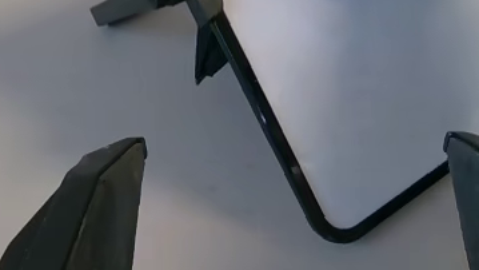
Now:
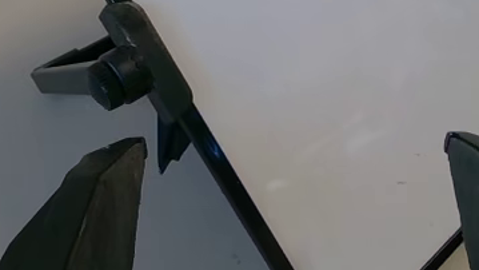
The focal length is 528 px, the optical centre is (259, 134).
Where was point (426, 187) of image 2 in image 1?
[423, 118]
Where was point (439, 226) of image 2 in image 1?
[432, 154]
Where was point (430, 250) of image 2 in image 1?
[421, 173]
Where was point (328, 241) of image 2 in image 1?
[330, 148]
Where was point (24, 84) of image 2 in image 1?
[80, 20]
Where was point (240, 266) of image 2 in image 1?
[254, 177]
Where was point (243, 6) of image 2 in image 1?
out of view
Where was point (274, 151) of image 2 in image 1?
[288, 64]
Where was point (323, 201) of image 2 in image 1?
[328, 113]
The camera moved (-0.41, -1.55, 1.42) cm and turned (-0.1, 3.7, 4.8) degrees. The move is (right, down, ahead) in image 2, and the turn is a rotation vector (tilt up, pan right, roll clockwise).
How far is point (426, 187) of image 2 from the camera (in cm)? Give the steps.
Same point in image 1: (423, 118)
Lens distortion: small
Without the rotation = (423, 118) rotated by (0.1, -3.7, -4.8) degrees = (384, 105)
Parallax in y = 105 - 187 = -82 px
Pixels from centre = 105 - 134 = -29 px
Depth = (focal length × move down - pixels from centre × move ahead) / parallax = (528 × (-1.55) - (-29) × 1.42) / (-82) = (-818.4 - (-41.18)) / (-82) = -777.22 / (-82) = 9.5 cm
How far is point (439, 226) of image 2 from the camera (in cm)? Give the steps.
Same point in image 1: (432, 154)
Lens distortion: small
Without the rotation = (432, 154) rotated by (0.1, -3.7, -4.8) degrees = (396, 140)
Parallax in y = 140 - 226 = -86 px
Pixels from centre = 140 - 134 = 6 px
Depth = (focal length × move down - pixels from centre × move ahead) / parallax = (528 × (-1.55) - 6 × 1.42) / (-86) = (-818.4 - 8.52) / (-86) = -826.92 / (-86) = 9.6 cm
